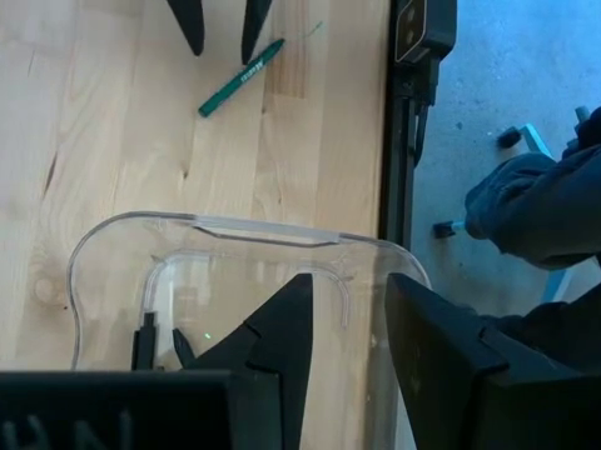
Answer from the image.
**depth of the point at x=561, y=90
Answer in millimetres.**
1305 mm

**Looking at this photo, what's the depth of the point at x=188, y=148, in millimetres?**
298 mm

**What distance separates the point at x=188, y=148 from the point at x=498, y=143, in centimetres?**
119.3 cm

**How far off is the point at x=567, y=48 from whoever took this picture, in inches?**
52.6 in

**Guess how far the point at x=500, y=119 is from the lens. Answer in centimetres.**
125.3 cm

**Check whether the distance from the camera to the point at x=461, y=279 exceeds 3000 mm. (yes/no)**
No

